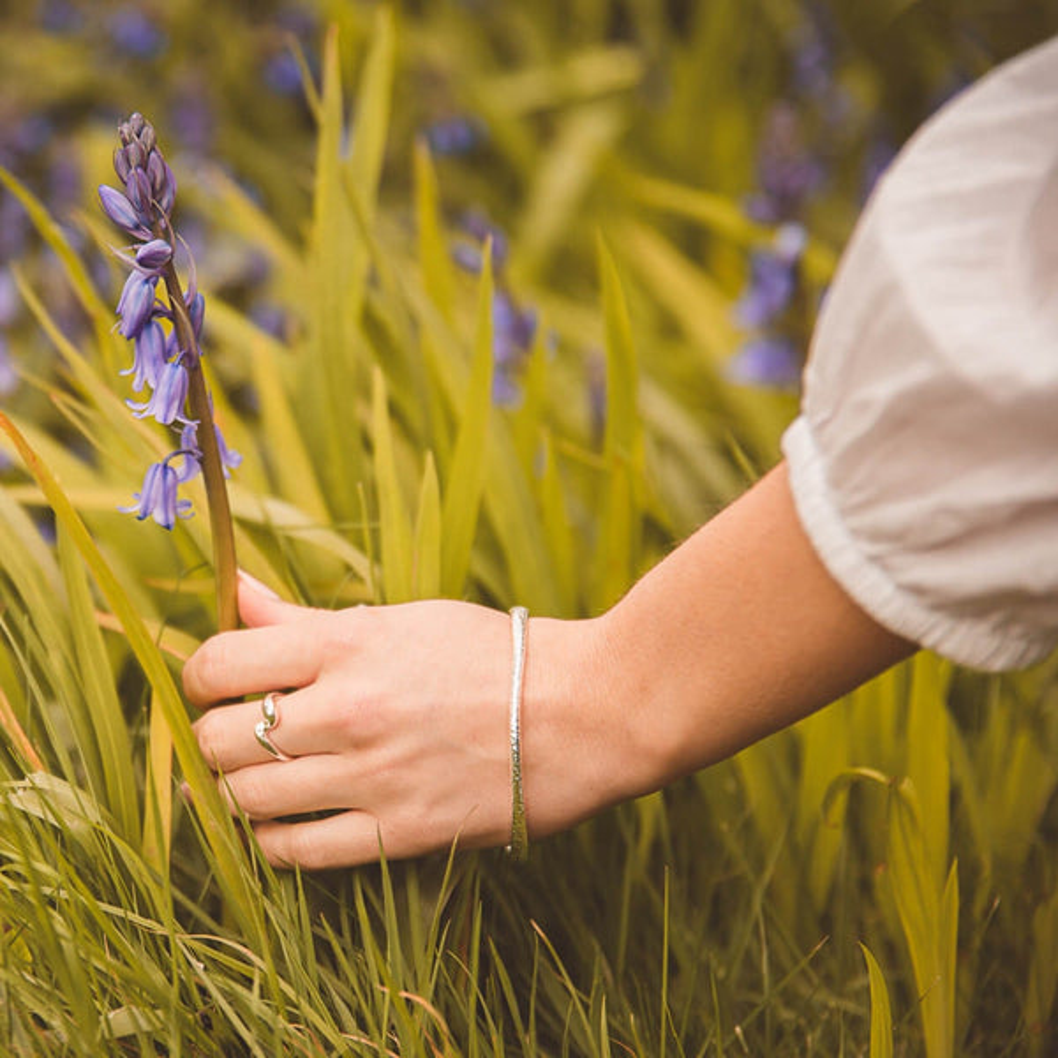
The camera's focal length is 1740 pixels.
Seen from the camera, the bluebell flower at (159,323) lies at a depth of 0.457 meters.
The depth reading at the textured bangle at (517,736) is 0.455 meters.
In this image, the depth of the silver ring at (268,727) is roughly 0.464 meters.
